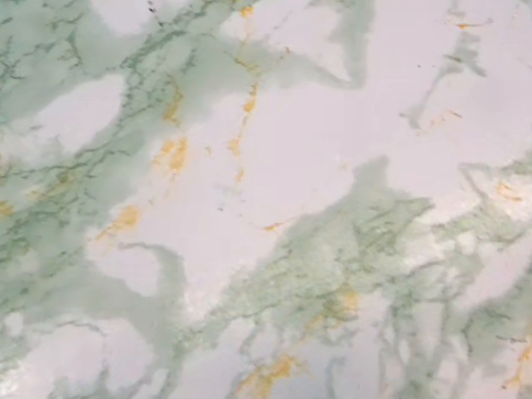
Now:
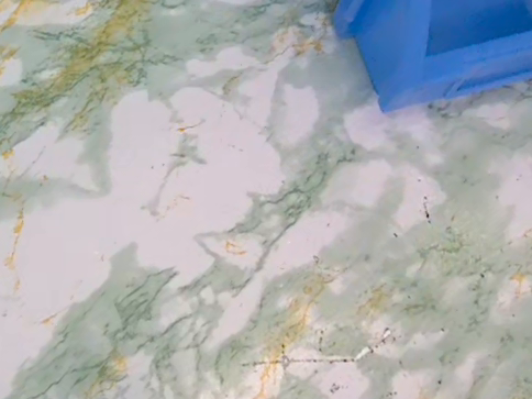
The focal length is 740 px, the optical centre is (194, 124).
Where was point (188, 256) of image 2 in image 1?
[449, 188]
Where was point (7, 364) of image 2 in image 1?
[218, 268]
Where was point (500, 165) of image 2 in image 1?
out of view
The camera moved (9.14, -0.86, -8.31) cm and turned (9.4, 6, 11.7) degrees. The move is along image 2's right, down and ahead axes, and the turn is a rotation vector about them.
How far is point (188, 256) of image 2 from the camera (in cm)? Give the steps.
Same point in image 1: (449, 188)
Lens distortion: small, but non-square pixels can throw off triangulation
Estimated depth ≈ 41.3 cm
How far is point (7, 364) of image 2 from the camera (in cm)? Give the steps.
Same point in image 1: (218, 268)
Lens distortion: small, but non-square pixels can throw off triangulation
Estimated depth ≈ 38.0 cm
